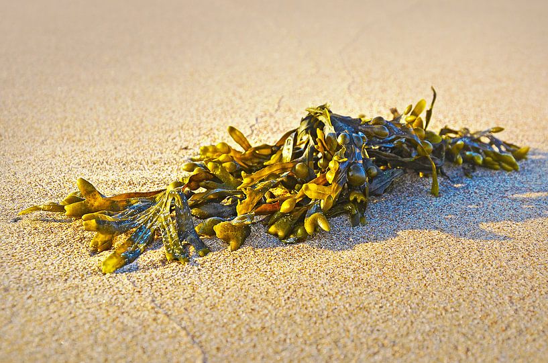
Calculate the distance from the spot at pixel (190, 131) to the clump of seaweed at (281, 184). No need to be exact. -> 7 inches
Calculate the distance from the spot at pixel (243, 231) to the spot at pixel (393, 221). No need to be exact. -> 4 inches
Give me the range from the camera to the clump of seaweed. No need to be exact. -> 24 inches
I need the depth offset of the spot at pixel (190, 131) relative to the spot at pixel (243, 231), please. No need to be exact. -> 8 inches
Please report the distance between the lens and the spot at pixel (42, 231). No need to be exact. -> 23 inches
